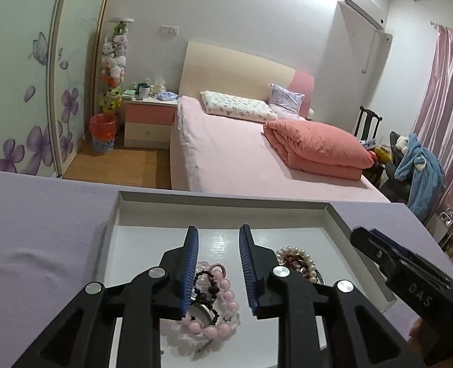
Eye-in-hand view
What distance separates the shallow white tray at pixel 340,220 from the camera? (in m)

The camera is 0.311 meters from the shallow white tray at pixel 340,220.

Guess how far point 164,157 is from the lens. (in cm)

180.8 centimeters or so.

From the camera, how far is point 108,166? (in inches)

It's roughly 58.9 inches from the lens.

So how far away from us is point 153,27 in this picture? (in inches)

The depth is 58.5 inches.

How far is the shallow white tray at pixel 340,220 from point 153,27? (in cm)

Best guess: 209.5 centimeters.

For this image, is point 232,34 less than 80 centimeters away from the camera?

No

